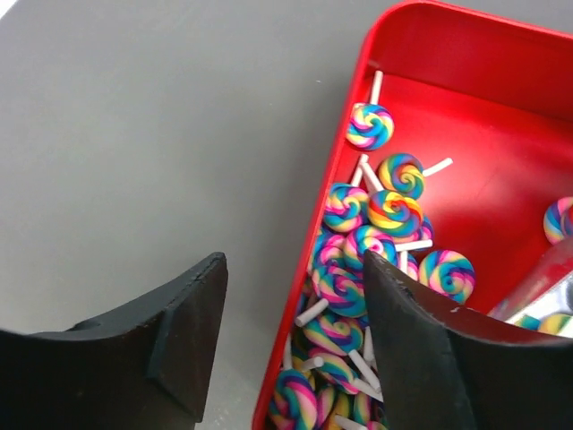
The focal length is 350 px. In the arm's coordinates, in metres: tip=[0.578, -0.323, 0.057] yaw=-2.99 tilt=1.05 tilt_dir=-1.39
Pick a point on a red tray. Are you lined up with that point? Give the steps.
Red tray: at (478, 84)
Going straight down, the gripper lands at: (296, 263)
Gap right in the image ≈ 0.090 m
Gap up in the image ≈ 0.085 m
Image right, in the arm's axes = (cos(yaw), sin(yaw)) = (cos(-2.99), sin(-2.99)) = (-0.989, -0.151)
Image up, in the arm's axes = (-sin(yaw), cos(yaw)) = (0.151, -0.989)
Move = gap right × image right + gap up × image up = 0.090 × (-0.989, -0.151) + 0.085 × (0.151, -0.989) = (-0.076, -0.098) m
New position = tip + move = (0.578, -0.323) + (-0.076, -0.098) = (0.502, -0.421) m
Distance to move = √((-0.076)² + (-0.098)²) = 0.124 m
Lined up (within 0.02 m)? 0.124 ≥ 0.02, so no
